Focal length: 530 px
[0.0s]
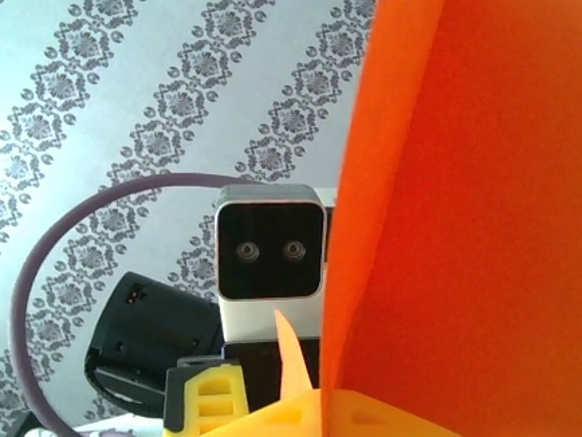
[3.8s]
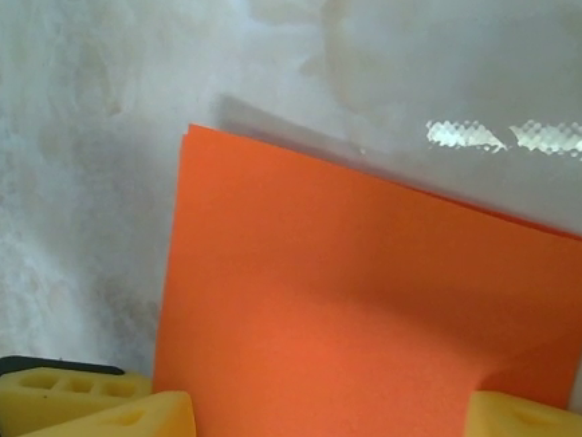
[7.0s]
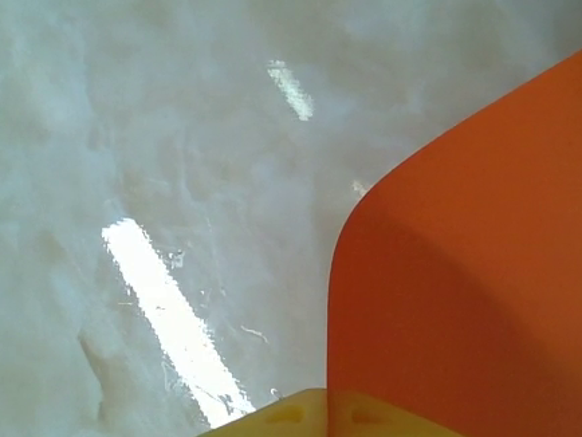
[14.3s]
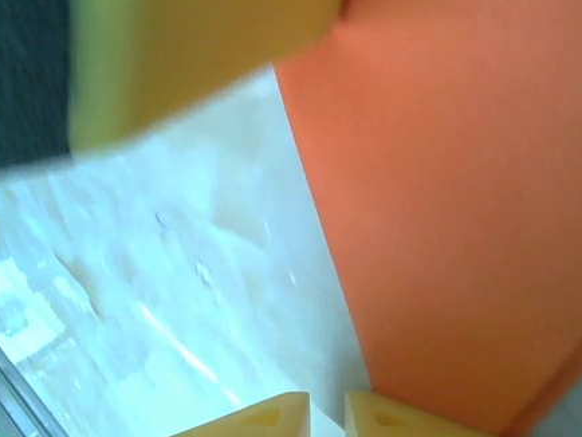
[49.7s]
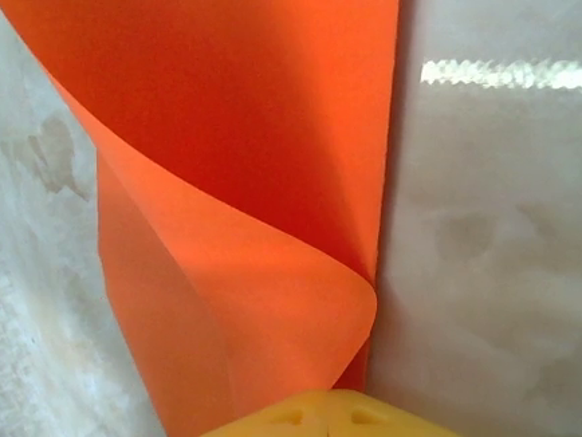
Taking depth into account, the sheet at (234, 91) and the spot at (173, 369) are 92 mm apart.
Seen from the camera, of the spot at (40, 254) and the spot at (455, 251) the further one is the spot at (40, 254).
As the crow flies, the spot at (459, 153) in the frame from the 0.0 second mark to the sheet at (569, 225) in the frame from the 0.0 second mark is 39 mm.
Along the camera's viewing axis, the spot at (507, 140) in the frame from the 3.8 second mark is 81 mm out.
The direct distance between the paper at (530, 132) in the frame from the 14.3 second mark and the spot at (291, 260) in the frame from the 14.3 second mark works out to 46 mm.
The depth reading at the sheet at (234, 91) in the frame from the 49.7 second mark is 93 mm.
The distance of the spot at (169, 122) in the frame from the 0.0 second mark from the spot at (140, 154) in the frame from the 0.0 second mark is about 58 mm.
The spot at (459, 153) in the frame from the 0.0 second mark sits 158 mm from the camera.
